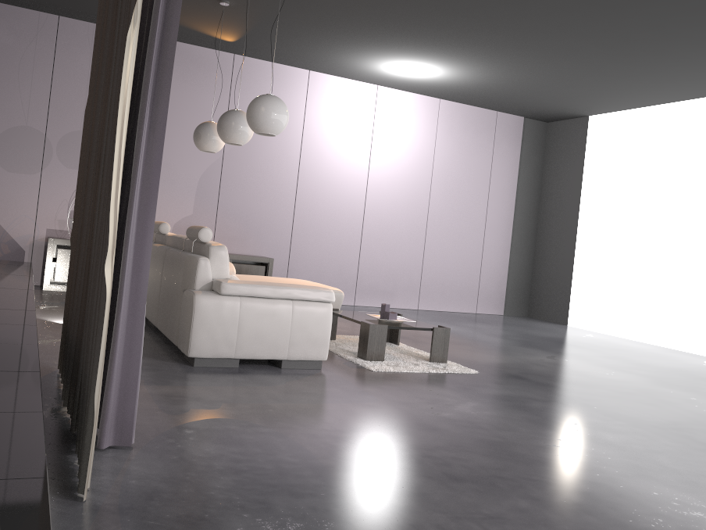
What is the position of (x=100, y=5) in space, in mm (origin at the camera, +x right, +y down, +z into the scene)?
(-1363, -1400, 3668)

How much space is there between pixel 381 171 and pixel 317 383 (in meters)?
5.61

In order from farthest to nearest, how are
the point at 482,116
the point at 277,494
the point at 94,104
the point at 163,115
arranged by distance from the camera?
1. the point at 482,116
2. the point at 94,104
3. the point at 163,115
4. the point at 277,494

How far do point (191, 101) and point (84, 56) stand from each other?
127 centimetres

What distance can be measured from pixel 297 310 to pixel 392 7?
3178 millimetres

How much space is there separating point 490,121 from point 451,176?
3.43 feet

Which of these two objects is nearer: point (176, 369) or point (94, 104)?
point (94, 104)

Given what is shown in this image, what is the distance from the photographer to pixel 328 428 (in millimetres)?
3211

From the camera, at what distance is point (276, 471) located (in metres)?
2.57

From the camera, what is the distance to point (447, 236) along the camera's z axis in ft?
32.5

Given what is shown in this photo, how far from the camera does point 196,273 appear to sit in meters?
4.37

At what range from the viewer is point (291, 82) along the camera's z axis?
28.7 ft

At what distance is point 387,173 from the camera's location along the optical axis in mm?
9429

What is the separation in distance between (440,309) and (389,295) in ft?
2.82

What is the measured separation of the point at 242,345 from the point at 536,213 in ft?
23.9

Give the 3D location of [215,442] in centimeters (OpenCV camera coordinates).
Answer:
(-55, 72, 283)

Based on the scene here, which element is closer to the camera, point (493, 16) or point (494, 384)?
point (494, 384)

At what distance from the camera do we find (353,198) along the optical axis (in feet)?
30.3

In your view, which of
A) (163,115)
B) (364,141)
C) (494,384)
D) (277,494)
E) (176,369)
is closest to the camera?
(277,494)

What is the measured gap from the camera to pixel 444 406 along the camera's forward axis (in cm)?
391

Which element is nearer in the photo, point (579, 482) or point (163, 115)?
point (163, 115)

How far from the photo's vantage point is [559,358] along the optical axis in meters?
6.40

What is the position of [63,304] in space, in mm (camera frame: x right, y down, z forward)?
(-2673, 363, 6413)
